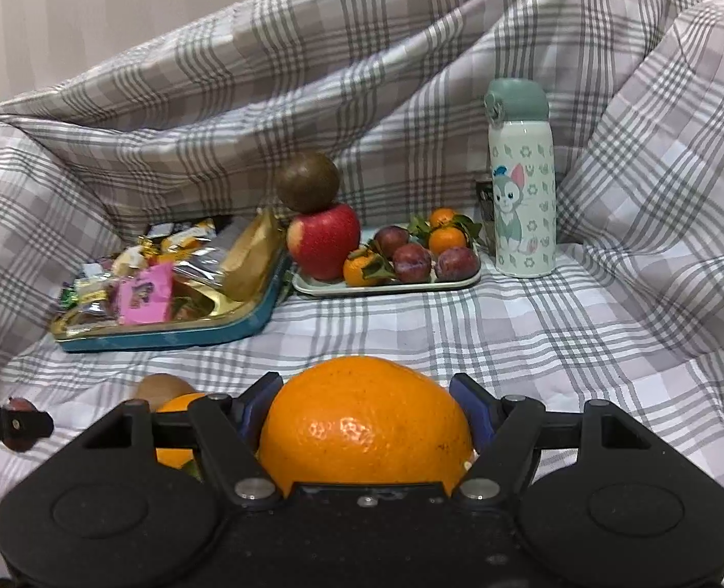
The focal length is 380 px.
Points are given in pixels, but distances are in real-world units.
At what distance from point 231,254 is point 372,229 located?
0.181 meters

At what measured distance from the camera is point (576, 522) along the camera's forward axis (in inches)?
1.73

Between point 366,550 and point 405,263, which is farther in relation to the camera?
point 405,263

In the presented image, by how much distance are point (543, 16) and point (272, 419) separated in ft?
1.359

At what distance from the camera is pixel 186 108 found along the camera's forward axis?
0.422 meters

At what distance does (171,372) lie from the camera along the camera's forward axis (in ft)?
1.003

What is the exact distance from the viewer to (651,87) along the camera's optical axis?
249mm

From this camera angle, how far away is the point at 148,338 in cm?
33.5

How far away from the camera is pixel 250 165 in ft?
1.450

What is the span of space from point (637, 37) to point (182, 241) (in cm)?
59.3

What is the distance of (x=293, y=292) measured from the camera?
1.286 ft

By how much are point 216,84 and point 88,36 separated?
24.7 centimetres

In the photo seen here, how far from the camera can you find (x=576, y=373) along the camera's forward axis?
242 millimetres

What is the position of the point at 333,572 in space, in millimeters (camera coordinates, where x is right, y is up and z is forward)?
(-4, -36, 40)

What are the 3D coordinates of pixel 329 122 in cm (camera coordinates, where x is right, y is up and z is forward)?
(-3.7, 18.9, 39.4)

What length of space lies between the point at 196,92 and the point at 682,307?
564 millimetres

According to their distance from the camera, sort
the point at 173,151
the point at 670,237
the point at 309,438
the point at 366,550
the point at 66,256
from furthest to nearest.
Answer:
the point at 66,256
the point at 173,151
the point at 670,237
the point at 309,438
the point at 366,550

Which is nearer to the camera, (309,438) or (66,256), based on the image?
(309,438)

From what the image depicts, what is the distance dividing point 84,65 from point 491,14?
1.784 ft

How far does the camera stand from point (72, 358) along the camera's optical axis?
0.349m

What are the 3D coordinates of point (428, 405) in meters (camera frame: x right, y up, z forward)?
(0.018, -0.031, 0.102)

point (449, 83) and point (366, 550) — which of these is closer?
point (366, 550)

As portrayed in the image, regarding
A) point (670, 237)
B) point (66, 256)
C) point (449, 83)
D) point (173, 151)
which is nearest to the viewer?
point (670, 237)
